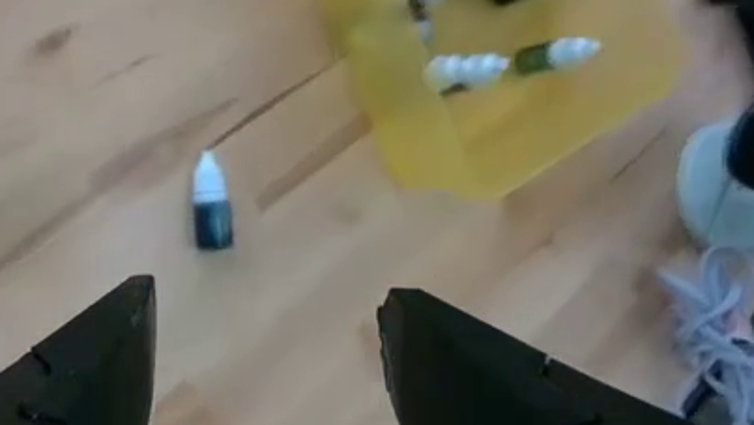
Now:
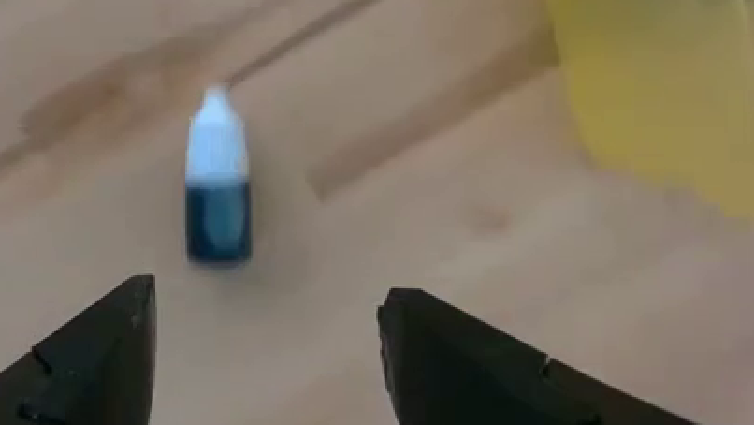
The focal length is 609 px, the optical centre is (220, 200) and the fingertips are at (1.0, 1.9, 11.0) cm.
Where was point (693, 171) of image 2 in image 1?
[437, 177]
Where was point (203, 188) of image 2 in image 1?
[206, 204]
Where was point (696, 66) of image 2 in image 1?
[429, 129]
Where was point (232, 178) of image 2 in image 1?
[222, 198]
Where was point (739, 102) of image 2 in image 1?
[446, 144]
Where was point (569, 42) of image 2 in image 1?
[375, 119]
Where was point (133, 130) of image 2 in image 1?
[157, 177]
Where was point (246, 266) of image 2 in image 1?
[226, 252]
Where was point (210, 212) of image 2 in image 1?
[213, 218]
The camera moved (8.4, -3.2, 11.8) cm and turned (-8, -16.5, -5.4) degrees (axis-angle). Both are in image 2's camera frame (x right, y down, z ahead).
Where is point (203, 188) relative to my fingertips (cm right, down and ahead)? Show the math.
Same point in image 1: (206, 204)
Lens distortion: small
Corrected for the turn = (206, 204) rotated by (8, 16.5, 5.4) degrees = (390, 124)
Shift in x = 390 - 203 = 187 px
Pixels from centre = 390 - 220 = 170 px
Depth = (focal length × move right - pixels from centre × move ahead) / shift = (609 × 8.4 - 170 × 11.8) / 187 = (5115.6 - 2006) / 187 = 3109.6 / 187 = 16.6 cm
Right of the camera = (x - centre x) × depth / focal length = (203 - 220) × 16.6 / 609 = -0.5 cm
Down from the camera = (y - centre y) × depth / focal length = (188 - 200) × 16.6 / 609 = -0.3 cm
Offset = (right, down, depth) - fingertips = (-0.5, -0.3, 16.6) - (1.0, 1.9, 11.0) = (-1.5, -2.2, 5.6) cm
Between the fingers? no
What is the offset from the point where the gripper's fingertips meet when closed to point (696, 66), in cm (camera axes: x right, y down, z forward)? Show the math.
Same point in image 1: (429, 129)
Lens distortion: small, but the parallax is too slight for a reliable depth
Depth by eye ≈ 13.2 cm
Right of the camera ≈ 10.5 cm
Down from the camera ≈ -3.0 cm
Offset = (right, down, depth) - fingertips = (10.5, -3.0, 13.2) - (1.0, 1.9, 11.0) = (9.5, -4.9, 2.2) cm
Between the fingers? no
